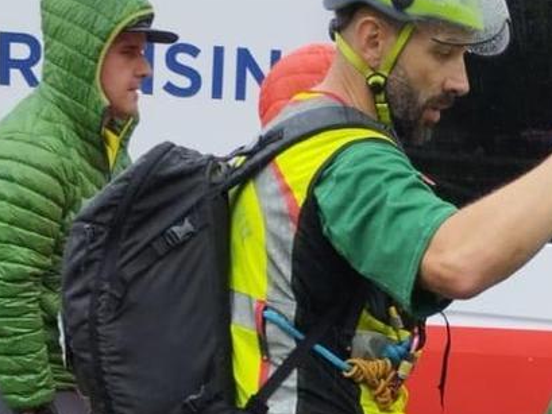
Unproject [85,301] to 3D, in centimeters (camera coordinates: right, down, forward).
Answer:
(-30, 15, 191)

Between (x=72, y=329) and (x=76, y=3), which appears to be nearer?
(x=72, y=329)

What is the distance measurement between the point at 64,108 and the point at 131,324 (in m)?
1.15

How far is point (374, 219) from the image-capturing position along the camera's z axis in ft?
5.34

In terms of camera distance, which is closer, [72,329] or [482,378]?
[72,329]

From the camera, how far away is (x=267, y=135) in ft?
6.01

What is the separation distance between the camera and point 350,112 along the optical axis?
1.78 metres

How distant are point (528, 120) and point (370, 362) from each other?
1738mm

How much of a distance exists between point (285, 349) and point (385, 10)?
1.73ft

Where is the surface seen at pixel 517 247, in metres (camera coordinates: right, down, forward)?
(0.31, 0.05, 1.54)

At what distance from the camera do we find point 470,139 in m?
3.42

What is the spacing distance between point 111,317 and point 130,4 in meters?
1.24

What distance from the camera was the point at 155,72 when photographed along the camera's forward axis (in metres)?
3.43

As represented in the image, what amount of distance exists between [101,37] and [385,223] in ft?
4.81

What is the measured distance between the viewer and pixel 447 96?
1839 millimetres

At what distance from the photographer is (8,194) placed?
277cm

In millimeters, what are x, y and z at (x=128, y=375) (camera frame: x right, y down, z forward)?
(-226, 260, 1867)

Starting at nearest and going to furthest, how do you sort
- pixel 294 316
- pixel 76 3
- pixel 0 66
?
pixel 294 316, pixel 76 3, pixel 0 66

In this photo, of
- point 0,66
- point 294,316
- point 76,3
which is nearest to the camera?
point 294,316

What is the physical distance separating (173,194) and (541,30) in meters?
1.79

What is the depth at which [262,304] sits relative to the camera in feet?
5.95

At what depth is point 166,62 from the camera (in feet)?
11.2
